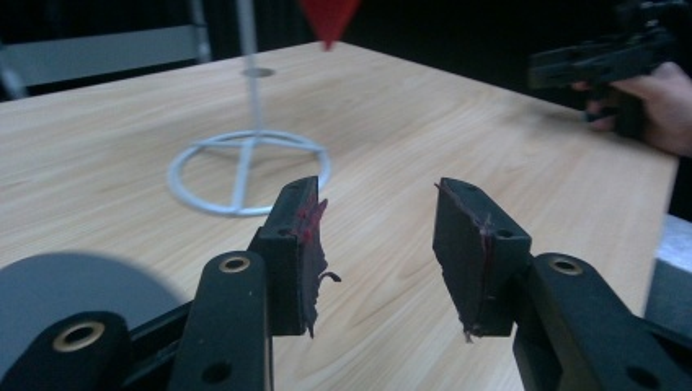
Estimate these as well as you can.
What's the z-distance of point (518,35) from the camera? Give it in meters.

1.148 m

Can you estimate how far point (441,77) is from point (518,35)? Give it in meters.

0.769 m

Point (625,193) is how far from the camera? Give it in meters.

0.330 m

